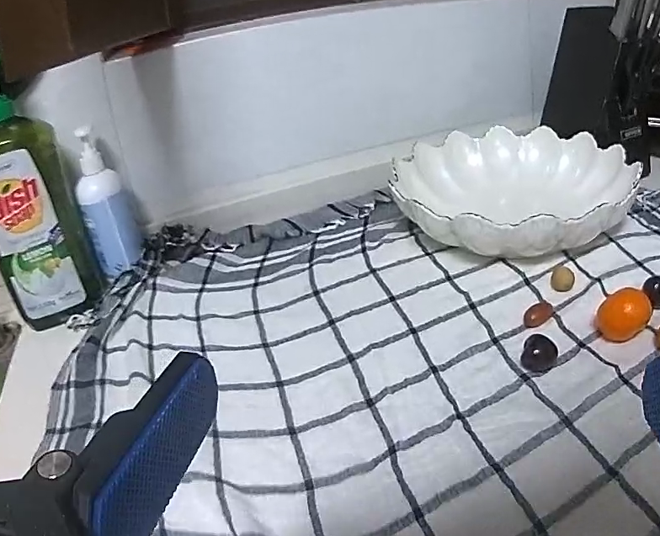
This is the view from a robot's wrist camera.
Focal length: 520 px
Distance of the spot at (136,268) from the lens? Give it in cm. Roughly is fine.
58 centimetres.
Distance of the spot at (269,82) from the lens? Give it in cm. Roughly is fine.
60 centimetres.
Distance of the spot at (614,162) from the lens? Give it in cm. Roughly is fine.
53 centimetres.
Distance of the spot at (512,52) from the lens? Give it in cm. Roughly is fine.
68 centimetres.
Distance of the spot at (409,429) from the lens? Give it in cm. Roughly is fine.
34 centimetres.
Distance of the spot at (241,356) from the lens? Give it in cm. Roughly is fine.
45 centimetres.
